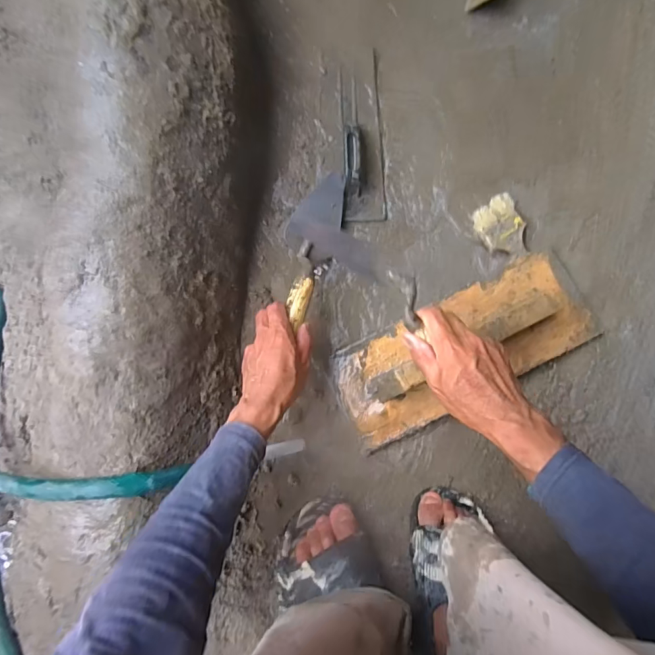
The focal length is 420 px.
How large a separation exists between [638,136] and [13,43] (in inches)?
35.43

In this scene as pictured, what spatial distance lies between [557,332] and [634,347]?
118 mm

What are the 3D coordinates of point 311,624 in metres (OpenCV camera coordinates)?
(-0.009, 0.200, 0.295)

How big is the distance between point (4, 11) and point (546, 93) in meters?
0.764

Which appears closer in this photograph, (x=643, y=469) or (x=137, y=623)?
(x=137, y=623)

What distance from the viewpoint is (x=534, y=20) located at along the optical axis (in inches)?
25.87

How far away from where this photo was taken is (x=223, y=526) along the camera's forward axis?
42.6cm

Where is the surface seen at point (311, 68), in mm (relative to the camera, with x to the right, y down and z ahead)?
(-23, -421, 665)

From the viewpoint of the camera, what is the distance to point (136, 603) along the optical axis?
0.352 m

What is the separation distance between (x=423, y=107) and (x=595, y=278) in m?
0.392

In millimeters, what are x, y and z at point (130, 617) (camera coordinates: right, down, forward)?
(-147, 218, 344)

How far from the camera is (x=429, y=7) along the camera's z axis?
663mm

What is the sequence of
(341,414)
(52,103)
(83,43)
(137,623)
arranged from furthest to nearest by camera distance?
(341,414) > (52,103) > (83,43) > (137,623)

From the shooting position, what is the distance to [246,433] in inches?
18.20

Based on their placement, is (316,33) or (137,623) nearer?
(137,623)

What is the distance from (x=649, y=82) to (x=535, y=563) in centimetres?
76.6

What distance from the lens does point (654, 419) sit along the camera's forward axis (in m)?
0.566

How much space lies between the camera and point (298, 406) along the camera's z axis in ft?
2.133

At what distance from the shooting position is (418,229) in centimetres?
66.7

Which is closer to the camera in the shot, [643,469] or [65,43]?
[65,43]

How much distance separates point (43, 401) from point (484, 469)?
1.938 ft

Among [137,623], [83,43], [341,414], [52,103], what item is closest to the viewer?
[137,623]

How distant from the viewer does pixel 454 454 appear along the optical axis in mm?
626
